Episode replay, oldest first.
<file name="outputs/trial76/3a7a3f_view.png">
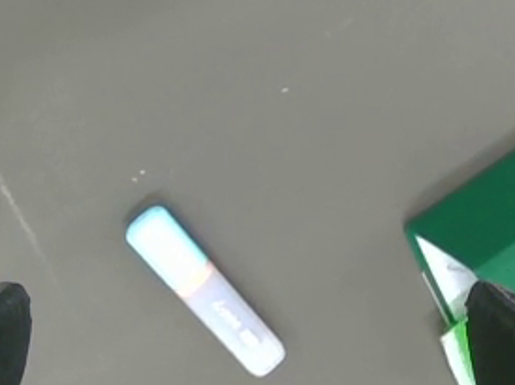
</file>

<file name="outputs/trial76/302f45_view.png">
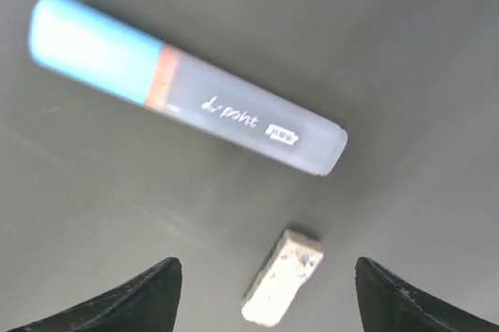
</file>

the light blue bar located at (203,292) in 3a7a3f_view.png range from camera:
375 millimetres
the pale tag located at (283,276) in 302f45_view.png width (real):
21 millimetres
